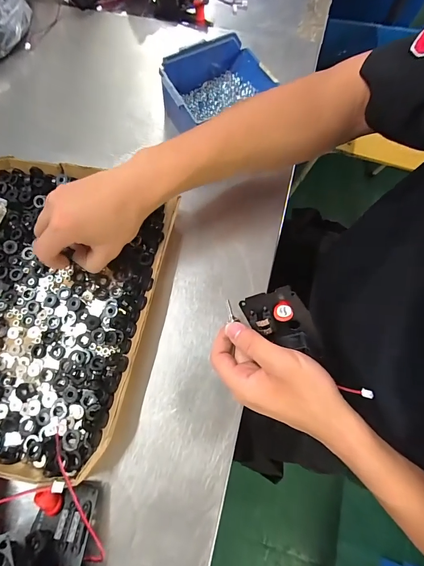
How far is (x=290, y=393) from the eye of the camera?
0.926ft

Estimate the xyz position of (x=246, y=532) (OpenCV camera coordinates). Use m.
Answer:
(0.082, 0.721, 0.990)

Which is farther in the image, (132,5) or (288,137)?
(132,5)

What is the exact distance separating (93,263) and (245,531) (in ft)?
3.356

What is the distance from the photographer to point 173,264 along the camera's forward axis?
14.52 inches

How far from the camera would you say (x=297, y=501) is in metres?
1.018

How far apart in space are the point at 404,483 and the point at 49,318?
348mm

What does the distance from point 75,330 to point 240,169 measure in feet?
0.788

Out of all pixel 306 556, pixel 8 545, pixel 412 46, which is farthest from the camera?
pixel 306 556

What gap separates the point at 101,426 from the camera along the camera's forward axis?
0.961 ft

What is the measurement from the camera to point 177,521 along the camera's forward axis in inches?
11.50

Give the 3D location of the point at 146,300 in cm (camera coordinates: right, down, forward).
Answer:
(-7.4, 1.6, 32.9)

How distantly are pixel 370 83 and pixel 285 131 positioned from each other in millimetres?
78

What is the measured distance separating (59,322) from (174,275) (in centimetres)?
13.5

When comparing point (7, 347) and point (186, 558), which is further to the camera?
point (7, 347)

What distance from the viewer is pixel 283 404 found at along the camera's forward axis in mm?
284

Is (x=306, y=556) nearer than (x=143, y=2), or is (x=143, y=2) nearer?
(x=143, y=2)

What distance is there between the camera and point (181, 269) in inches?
14.38

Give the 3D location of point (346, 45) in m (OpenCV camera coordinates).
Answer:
(0.497, -0.921, 1.262)

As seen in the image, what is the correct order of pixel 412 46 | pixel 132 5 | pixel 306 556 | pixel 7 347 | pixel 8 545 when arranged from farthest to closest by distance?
pixel 306 556, pixel 132 5, pixel 7 347, pixel 412 46, pixel 8 545

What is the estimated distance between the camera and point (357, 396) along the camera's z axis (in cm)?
34.3

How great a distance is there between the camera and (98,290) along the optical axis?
0.342 m

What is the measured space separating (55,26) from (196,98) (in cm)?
30.9
